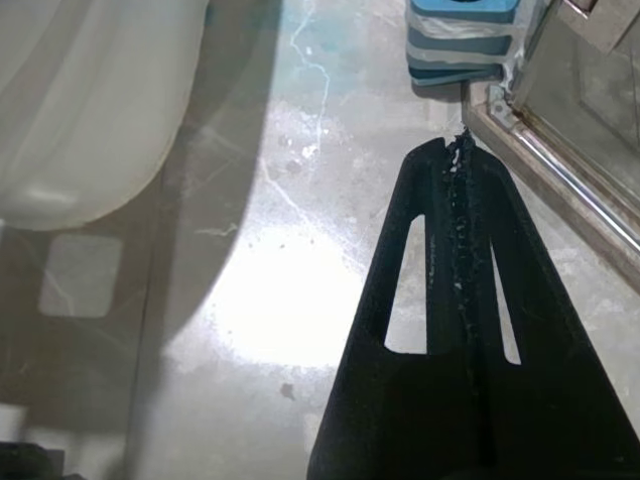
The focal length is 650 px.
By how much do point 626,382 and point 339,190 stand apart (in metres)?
0.346

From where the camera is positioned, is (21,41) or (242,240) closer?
(21,41)

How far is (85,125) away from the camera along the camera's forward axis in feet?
1.235

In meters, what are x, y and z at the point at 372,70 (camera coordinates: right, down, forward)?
(0.061, -0.193, 0.727)

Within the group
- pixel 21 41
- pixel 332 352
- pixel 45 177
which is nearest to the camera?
pixel 21 41

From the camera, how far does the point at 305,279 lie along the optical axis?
0.678 meters

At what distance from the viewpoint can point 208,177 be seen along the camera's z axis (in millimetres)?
717

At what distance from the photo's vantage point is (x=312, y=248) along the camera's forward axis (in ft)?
2.245

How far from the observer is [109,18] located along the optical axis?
0.353m

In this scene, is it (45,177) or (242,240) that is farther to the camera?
(242,240)

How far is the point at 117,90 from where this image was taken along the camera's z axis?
1.268 ft

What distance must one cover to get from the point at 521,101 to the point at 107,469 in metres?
0.534

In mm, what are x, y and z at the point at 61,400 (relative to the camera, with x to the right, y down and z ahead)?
(-250, 156, 679)

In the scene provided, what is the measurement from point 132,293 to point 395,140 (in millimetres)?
318

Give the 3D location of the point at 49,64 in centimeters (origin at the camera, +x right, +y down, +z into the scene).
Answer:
(-12.9, -8.5, 32.2)

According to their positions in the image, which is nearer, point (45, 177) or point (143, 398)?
point (45, 177)

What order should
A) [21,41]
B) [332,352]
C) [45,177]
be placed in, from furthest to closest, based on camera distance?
[332,352]
[45,177]
[21,41]

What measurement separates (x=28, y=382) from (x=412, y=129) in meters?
0.468

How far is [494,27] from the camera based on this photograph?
21.59 inches

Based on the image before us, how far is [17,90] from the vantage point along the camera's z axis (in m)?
0.313

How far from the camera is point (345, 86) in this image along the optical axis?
725mm

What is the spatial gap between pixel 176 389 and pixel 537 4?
1.611 ft

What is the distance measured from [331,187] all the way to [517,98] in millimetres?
215
